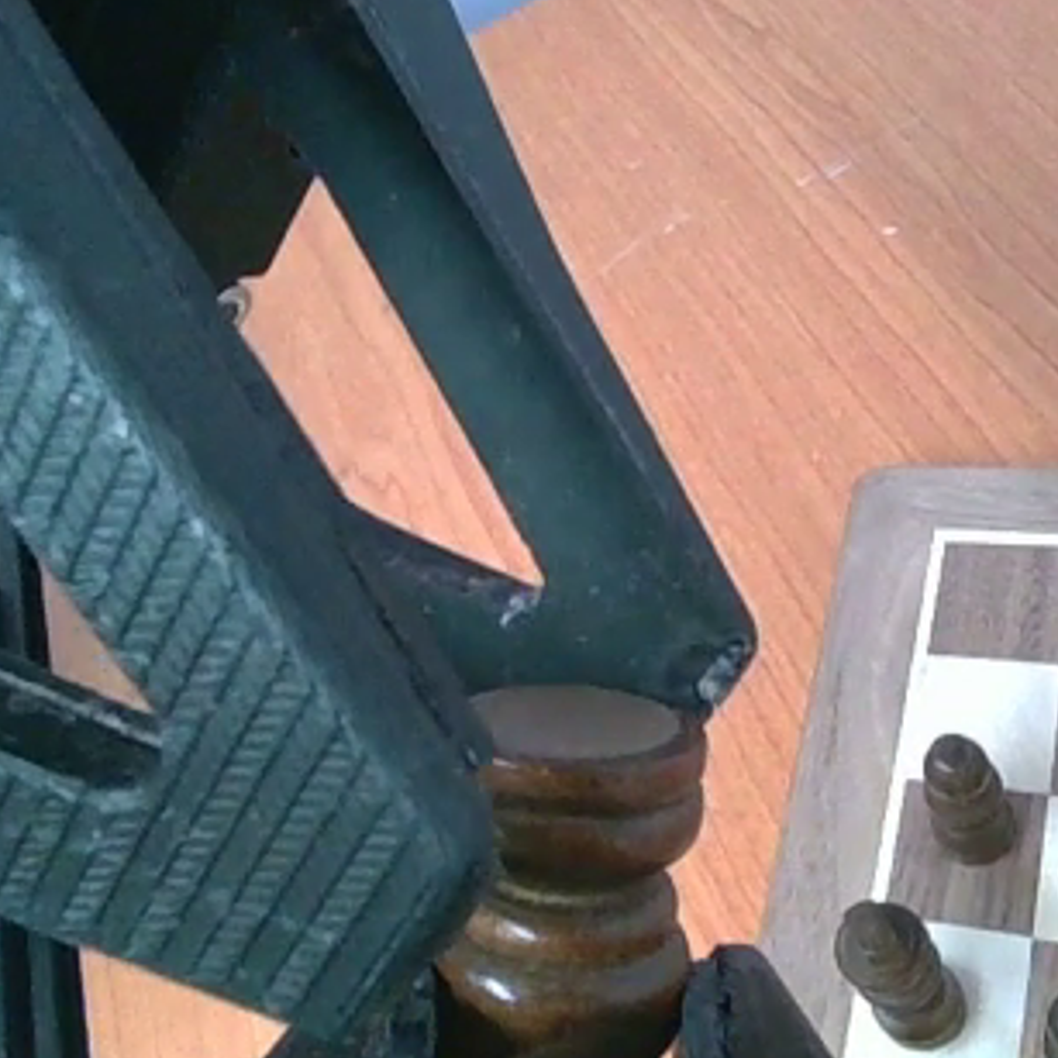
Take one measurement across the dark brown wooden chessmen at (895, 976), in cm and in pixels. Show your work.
Actual size ≈ 1.5 cm
Endpoints: (863, 998), (935, 950)
Apparent size = √((935 - 863)² + (998 - 950)²) = 87 px
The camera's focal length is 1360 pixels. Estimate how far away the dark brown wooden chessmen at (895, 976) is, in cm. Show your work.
Depth = focal length × actual size / apparent size = 1360 × 1.5 / 87 = 23.4 cm
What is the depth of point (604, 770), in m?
0.080
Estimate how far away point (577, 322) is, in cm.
9.6
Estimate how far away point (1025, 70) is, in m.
0.435
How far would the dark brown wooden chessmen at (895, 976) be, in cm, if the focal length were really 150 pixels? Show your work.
Depth = focal length × actual size / apparent size = 150 × 1.5 / 87 = 2.6 cm
